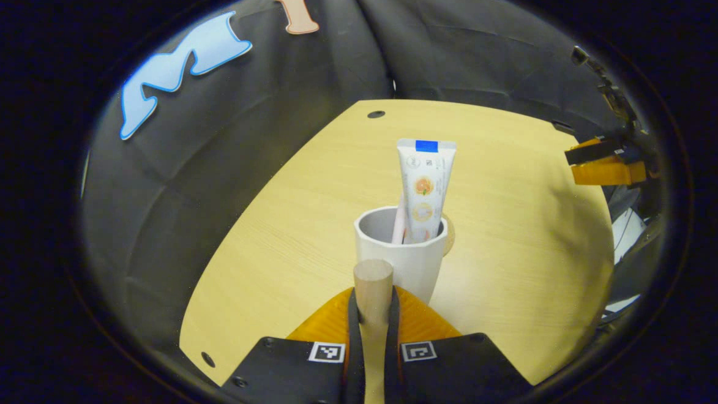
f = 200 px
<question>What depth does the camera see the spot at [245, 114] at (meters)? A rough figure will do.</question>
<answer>Its depth is about 0.39 m.</answer>
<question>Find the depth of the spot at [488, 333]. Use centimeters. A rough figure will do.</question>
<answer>Around 14 cm.</answer>
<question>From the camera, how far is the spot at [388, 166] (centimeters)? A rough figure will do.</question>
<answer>Around 38 cm.</answer>
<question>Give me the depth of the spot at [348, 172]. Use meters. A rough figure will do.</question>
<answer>It's about 0.39 m away.</answer>
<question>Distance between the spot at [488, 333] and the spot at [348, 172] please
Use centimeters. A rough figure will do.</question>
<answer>That's roughly 40 cm.</answer>
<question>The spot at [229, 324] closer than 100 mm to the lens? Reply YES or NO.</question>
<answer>NO</answer>
